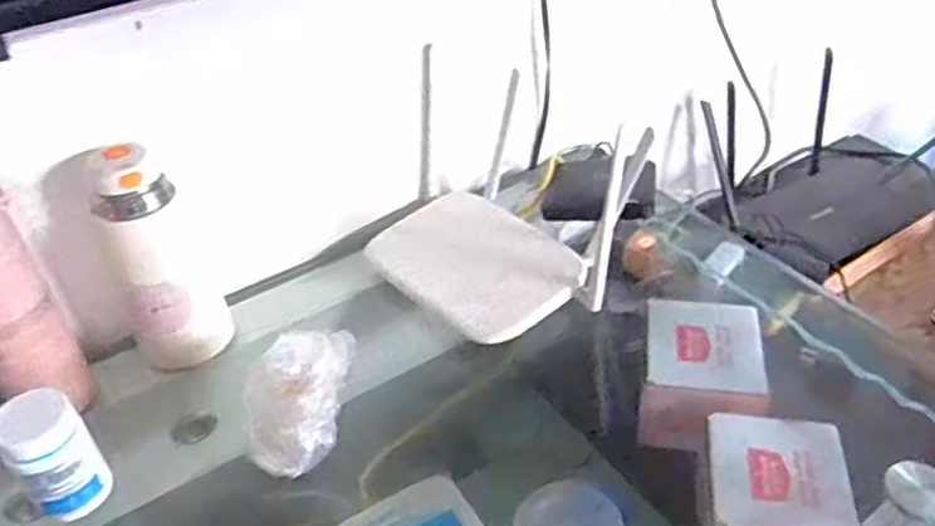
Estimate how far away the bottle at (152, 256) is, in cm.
64.6
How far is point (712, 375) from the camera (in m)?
0.717
